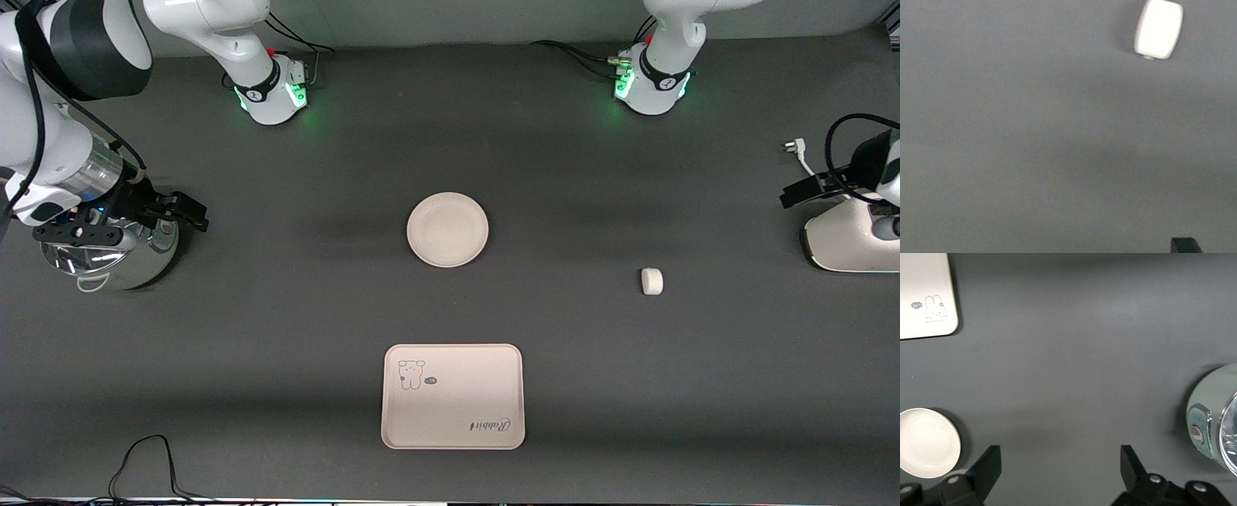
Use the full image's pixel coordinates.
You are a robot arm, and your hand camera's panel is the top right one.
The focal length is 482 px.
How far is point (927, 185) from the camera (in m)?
0.613
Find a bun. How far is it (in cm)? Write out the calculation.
Position in the image: (1158, 27)
Edge pixels: (1151, 57), (1166, 0)
Size in the image = sqrt((1166 - 1151)^2 + (57 - 0)^2) = 59 px
True size ≈ 6.4 cm
Distance from the camera = focal length * true size / size in the image = 482 * 6.4 / 59 = 52.3 cm
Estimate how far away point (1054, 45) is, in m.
0.549
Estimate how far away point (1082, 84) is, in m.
0.562
